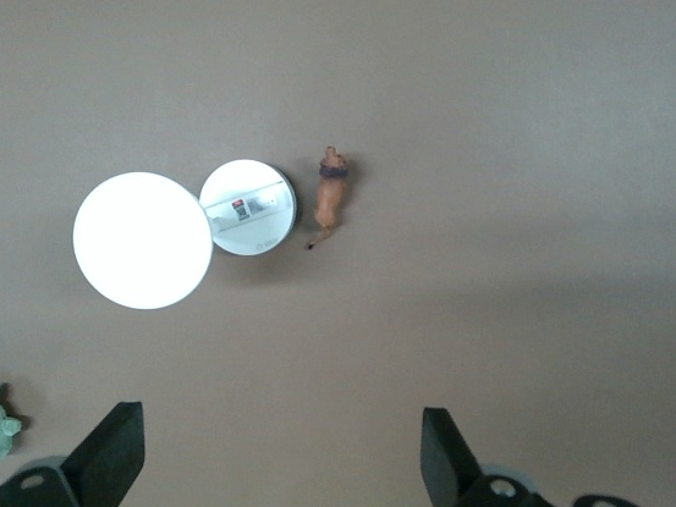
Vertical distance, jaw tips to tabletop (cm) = 45.7
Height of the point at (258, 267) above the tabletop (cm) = 0.0
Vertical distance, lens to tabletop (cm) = 60.9
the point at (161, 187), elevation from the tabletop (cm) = 22.1
